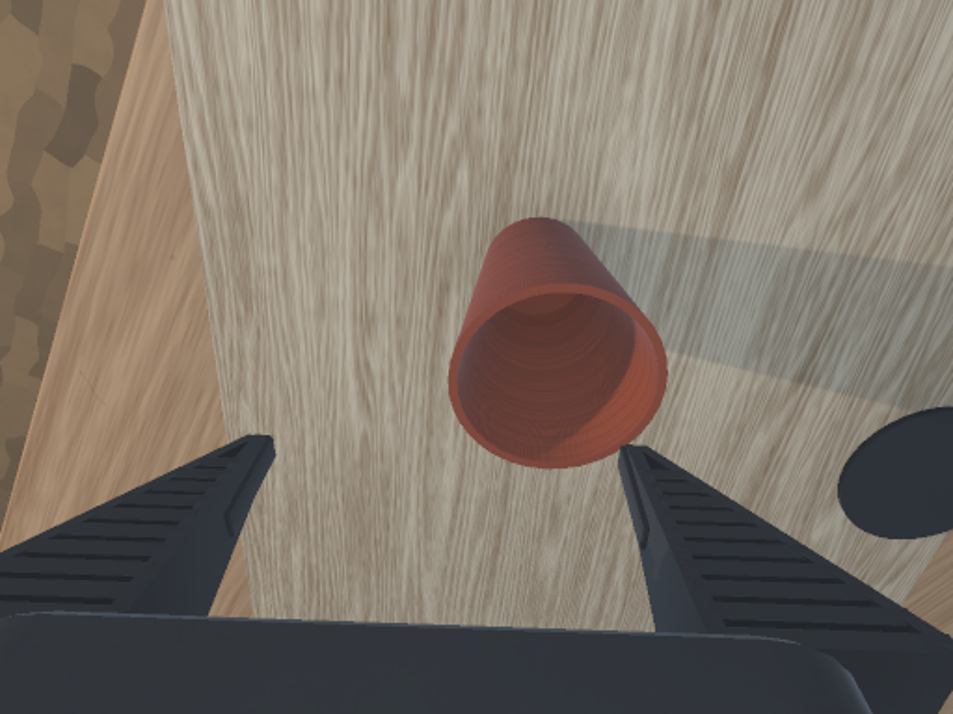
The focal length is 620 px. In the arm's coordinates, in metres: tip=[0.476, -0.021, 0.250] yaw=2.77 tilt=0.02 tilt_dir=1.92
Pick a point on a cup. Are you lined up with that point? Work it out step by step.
Cup: pixel (553, 354)
Going straight down, the gripper lands at: (468, 227)
Error right in the picture ≈ 0.039 m
Error up in the picture ≈ -0.044 m
Picture right, in the arm's axes = (cos(yaw), sin(yaw)) = (cos(2.77), sin(2.77)) = (-0.932, 0.363)
Picture up, in the arm's axes = (-sin(yaw), cos(yaw)) = (-0.363, -0.932)
Move = error right × picture right + error up × picture up = 0.039 × (-0.932, 0.363) + (-0.044) × (-0.363, -0.932) = (-0.020, 0.055) m
Goal = tip + move = (0.476, -0.021) + (-0.020, 0.055) = (0.456, 0.034) m
Length of the move = √((-0.020)² + 0.055²) = 0.059 m
Lined up (within 0.02 m)? 0.059 ≥ 0.02, so no
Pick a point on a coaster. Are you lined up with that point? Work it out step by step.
Coaster: pixel (903, 478)
Going straight down, the gripper lands at: (468, 227)
Error right in the picture ≈ 0.241 m
Error up in the picture ≈ -0.137 m
Picture right, in the arm's axes = (cos(yaw), sin(yaw)) = (cos(2.77), sin(2.77)) = (-0.932, 0.363)
Picture up, in the arm's axes = (-sin(yaw), cos(yaw)) = (-0.363, -0.932)
Move = error right × picture right + error up × picture up = 0.241 × (-0.932, 0.363) + (-0.137) × (-0.363, -0.932) = (-0.175, 0.215) m
Goal = tip + move = (0.476, -0.021) + (-0.175, 0.215) = (0.301, 0.194) m
Length of the move = √((-0.175)² + 0.215²) = 0.277 m
Lined up (within 0.02 m)? 0.277 ≥ 0.02, so no
